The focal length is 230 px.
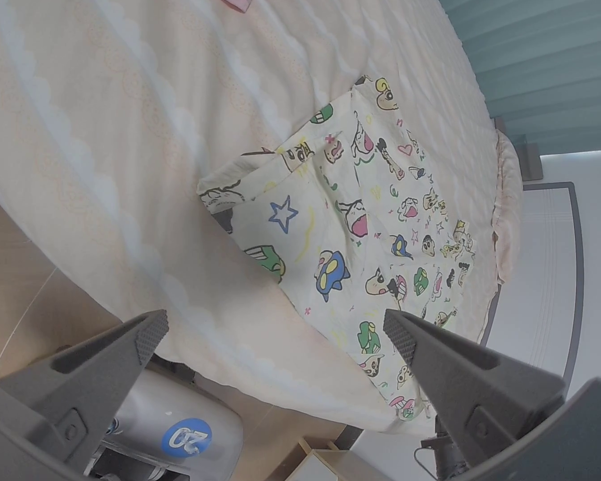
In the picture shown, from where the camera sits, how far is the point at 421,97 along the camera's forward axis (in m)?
0.36

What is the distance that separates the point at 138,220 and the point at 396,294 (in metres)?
0.29

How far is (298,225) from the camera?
0.17 metres

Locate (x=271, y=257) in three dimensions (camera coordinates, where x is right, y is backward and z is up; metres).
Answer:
(-0.021, -0.170, -0.013)

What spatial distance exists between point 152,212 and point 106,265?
1.86 inches

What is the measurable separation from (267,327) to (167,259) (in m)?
0.10

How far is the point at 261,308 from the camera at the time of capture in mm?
191

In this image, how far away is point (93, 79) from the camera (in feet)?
0.30

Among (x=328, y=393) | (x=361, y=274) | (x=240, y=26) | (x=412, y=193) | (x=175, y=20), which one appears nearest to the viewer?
(x=175, y=20)

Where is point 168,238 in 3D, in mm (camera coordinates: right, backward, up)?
(-88, -140, -1)

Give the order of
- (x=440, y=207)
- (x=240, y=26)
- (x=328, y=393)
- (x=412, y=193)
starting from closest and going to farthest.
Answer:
(x=240, y=26)
(x=328, y=393)
(x=412, y=193)
(x=440, y=207)

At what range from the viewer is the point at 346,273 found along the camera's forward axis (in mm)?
221

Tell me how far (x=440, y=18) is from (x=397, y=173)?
2.938 feet

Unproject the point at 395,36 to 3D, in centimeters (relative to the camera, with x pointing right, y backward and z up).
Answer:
(19.2, -31.6, 36.6)

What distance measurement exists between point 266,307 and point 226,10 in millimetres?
270

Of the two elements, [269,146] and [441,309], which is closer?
[269,146]

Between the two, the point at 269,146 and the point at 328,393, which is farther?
the point at 328,393

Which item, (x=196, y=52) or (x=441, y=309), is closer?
(x=196, y=52)

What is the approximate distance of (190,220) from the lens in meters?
0.15

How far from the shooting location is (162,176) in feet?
0.43

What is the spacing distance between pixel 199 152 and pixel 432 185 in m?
0.36

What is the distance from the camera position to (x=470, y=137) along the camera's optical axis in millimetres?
592

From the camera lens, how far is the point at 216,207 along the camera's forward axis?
15.1 cm
